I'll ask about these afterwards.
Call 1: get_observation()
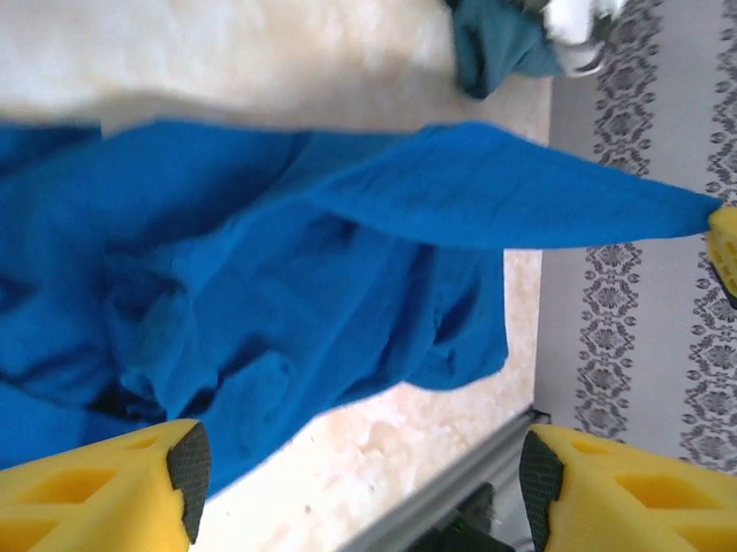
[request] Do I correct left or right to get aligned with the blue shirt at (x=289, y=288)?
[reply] Left
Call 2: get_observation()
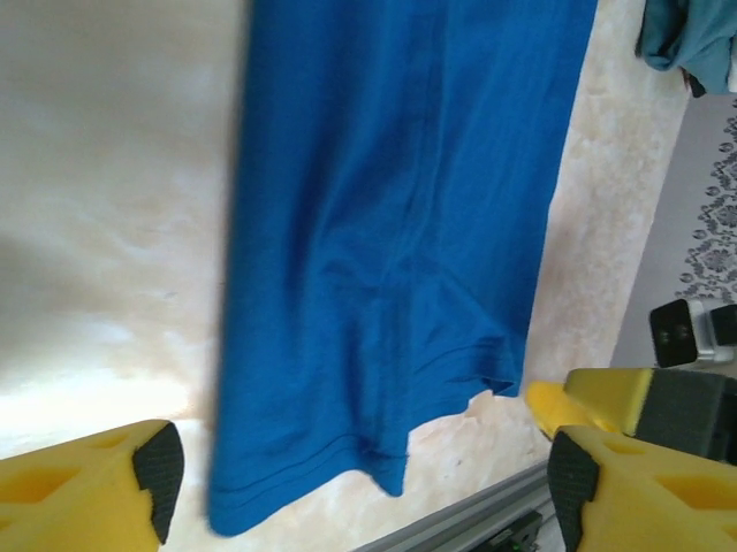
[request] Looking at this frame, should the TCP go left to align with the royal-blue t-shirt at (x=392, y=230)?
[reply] No
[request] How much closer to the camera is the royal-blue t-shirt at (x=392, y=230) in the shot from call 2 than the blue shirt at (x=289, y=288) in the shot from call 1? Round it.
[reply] 8 cm
